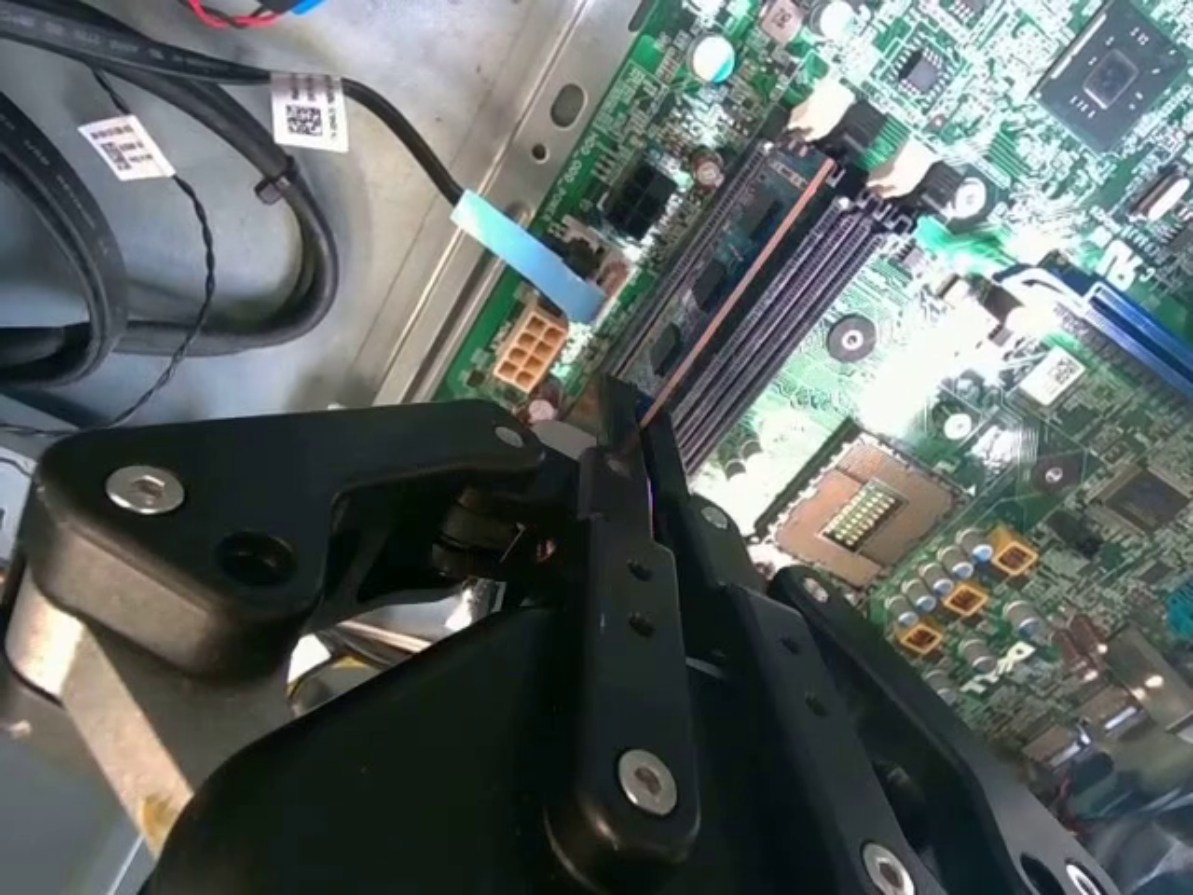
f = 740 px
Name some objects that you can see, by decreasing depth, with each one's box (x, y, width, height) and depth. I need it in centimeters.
green computer motherboard: [440, 0, 753, 791], 19.5 cm
black cable: [0, 0, 339, 384], 18.1 cm
black cable: [0, 93, 127, 295], 16.7 cm
black cable: [0, 0, 462, 205], 12.9 cm

